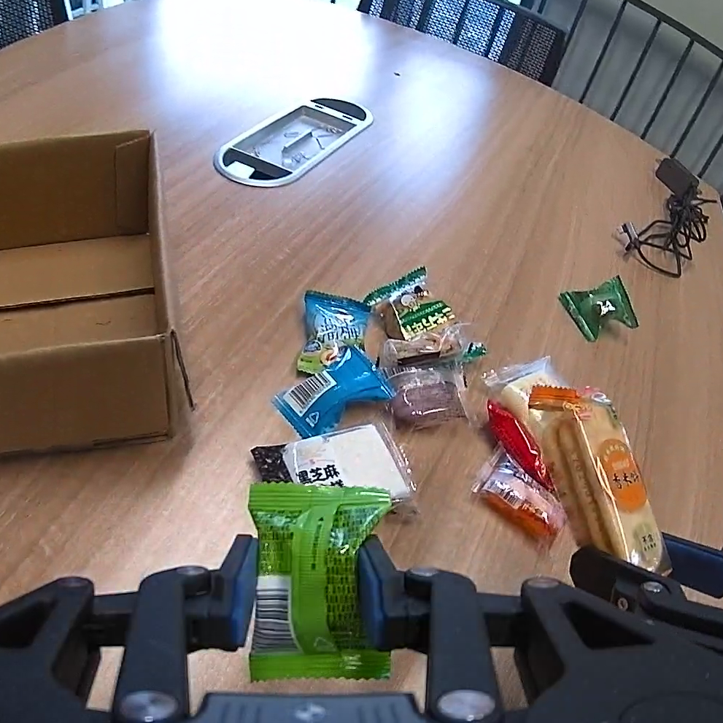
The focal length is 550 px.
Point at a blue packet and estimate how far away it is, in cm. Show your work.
Position in the image: (315, 403)
Edges: (292, 426), (375, 366)
Span in pixels = sqrt((375 - 292)^2 + (426 - 366)^2) = 102 px
Actual span ≈ 6.6 cm
Depth = focal length * actual span / span in pixels = 550 * 6.6 / 102 = 35.6 cm
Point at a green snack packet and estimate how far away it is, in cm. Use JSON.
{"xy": [311, 531], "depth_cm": 14.9}
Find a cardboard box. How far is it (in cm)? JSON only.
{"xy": [31, 330], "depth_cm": 33.6}
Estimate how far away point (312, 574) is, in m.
0.142
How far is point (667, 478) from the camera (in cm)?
36.3
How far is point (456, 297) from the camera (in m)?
0.426
